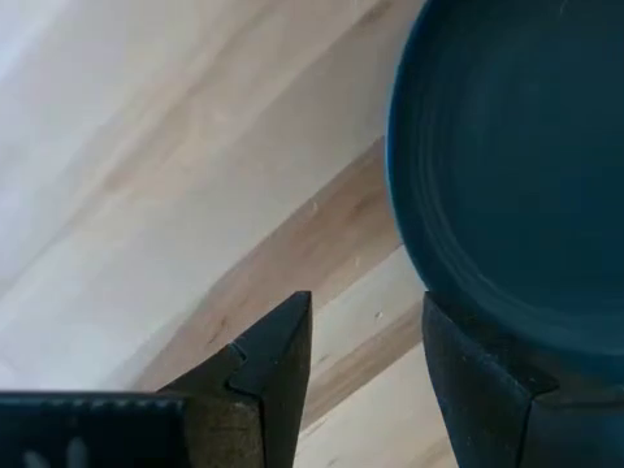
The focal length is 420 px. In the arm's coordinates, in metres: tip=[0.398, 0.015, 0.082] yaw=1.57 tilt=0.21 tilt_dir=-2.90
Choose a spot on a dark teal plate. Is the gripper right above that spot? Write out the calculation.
Dark teal plate: at (567, 141)
Where the gripper would land: (366, 249)
Gap right in the picture ≈ 0.085 m
Gap up in the picture ≈ 0.049 m
Picture right, in the arm's axes = (cos(yaw), sin(yaw)) = (cos(1.57), sin(1.57)) = (0.001, 1.000)
Picture up, in the arm's axes = (-sin(yaw), cos(yaw)) = (-1.000, 0.001)
Move = gap right · picture right + gap up · picture up = 0.085 · (0.001, 1.000) + 0.049 · (-1.000, 0.001) = (-0.049, 0.085) m
Target = tip + move = (0.398, 0.015) + (-0.049, 0.085) = (0.349, 0.100) m
Distance to move = √((-0.049)² + 0.085²) = 0.098 m
Lined up (within 0.02 m)? 0.098 ≥ 0.02, so no
